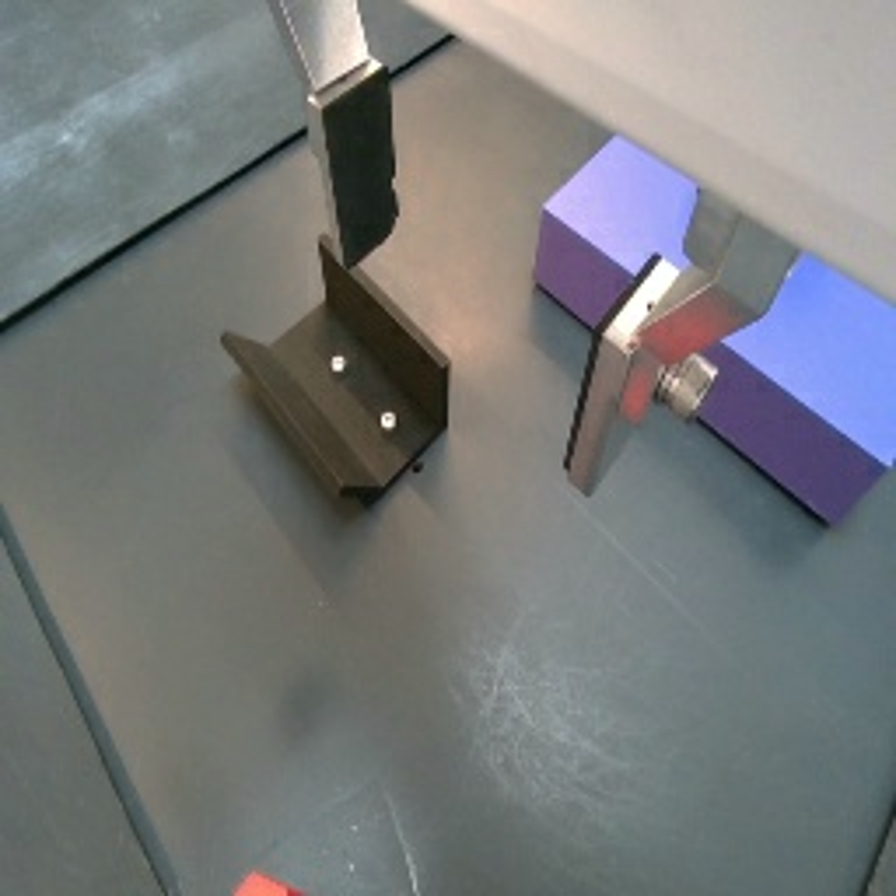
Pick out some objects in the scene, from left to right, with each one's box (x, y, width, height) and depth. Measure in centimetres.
1. black metal bracket: [220, 238, 228, 266], 36.4 cm
2. purple rectangular block: [536, 136, 360, 386], 30.4 cm

